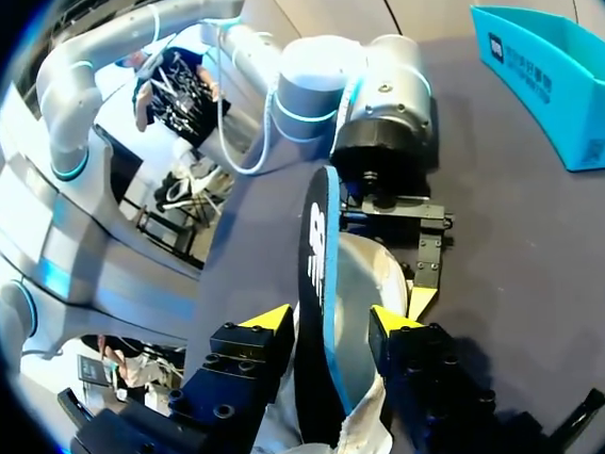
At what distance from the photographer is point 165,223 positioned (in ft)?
7.475

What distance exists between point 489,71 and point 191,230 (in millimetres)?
2744

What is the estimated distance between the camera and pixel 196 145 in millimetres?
1250

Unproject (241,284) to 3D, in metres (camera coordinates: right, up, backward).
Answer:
(-0.102, -0.092, -0.350)

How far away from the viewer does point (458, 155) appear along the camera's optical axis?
9.11 inches

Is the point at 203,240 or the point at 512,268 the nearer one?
the point at 512,268

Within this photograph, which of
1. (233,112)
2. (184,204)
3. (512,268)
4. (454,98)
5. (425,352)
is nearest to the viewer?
(425,352)

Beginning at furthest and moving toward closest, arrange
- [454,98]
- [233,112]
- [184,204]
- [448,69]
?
1. [184,204]
2. [233,112]
3. [448,69]
4. [454,98]

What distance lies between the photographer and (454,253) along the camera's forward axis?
18.9cm

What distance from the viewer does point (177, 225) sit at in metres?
2.404

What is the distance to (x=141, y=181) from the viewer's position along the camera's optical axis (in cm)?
229.0

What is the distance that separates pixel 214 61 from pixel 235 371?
2.030m

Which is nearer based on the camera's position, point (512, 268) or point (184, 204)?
point (512, 268)

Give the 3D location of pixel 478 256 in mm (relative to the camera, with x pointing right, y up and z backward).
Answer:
(173, -30, -171)

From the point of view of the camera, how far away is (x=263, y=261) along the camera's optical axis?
1.126 ft

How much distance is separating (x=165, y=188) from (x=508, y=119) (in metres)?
2.607

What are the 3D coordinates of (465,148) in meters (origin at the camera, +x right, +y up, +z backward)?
(0.214, 0.106, -0.227)

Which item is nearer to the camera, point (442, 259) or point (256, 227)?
point (442, 259)

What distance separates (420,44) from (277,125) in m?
0.535

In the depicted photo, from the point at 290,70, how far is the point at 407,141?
189 millimetres

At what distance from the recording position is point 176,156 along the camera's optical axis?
1825 millimetres

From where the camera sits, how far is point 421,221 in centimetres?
17.0

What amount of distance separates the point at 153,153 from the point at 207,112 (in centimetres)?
178.8
